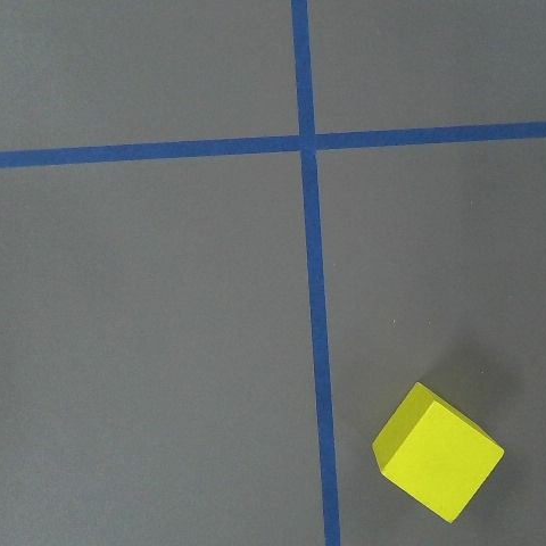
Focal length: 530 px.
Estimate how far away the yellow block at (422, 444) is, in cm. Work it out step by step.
Actual size ≈ 6.3 cm
Edge pixels: (389, 420), (479, 486)
Size in pixels = √((479 − 389)² + (486 − 420)²) = 112 px
Depth = focal length × actual size ÷ size in pixels = 530 × 6.3 ÷ 112 = 29.8 cm
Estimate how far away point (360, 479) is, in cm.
33.7
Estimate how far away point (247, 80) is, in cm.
33.0
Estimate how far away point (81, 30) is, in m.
0.327
